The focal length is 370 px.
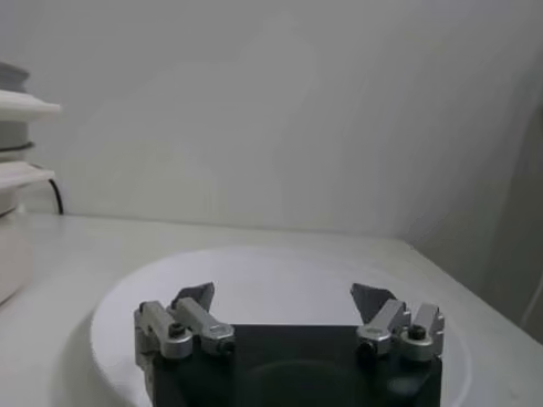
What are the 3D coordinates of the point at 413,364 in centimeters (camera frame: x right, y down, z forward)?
(5.5, 6.2, 14.1)

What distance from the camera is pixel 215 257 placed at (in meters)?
0.429

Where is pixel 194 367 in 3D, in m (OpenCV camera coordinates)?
(-0.028, 0.060, 0.133)

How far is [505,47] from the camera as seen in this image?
64.9 cm

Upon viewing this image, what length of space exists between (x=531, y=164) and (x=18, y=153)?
82.6cm

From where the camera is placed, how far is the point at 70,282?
392mm

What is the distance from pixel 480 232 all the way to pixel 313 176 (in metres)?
0.363

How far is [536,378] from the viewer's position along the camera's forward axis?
31.7cm

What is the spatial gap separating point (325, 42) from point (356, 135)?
16.5 cm

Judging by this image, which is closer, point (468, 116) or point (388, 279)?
point (388, 279)

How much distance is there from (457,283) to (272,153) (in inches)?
13.94

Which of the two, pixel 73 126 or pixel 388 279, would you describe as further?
pixel 73 126

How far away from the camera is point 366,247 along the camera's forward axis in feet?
2.086

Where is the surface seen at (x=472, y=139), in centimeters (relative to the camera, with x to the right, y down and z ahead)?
(37.4, -11.8, 68.3)

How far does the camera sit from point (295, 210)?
2.225ft

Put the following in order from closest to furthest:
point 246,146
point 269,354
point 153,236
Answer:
point 269,354
point 153,236
point 246,146

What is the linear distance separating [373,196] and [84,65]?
54.9cm

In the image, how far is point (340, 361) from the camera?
0.139 m

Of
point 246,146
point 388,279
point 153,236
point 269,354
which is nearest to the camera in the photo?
point 269,354

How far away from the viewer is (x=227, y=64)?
0.610 metres

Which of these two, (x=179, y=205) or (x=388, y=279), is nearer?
(x=388, y=279)

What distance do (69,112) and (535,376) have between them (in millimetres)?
710

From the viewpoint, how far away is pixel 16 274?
342mm
